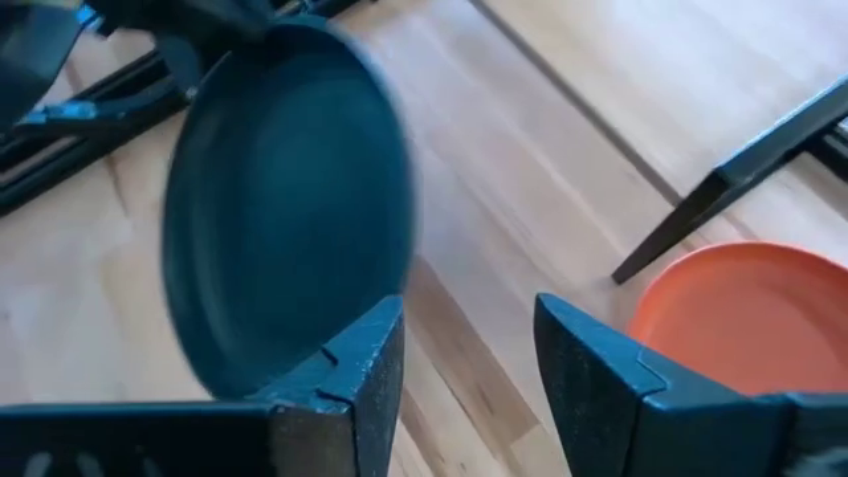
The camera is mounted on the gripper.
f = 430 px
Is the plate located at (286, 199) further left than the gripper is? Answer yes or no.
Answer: yes
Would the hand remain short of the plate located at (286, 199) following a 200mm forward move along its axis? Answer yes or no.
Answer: no
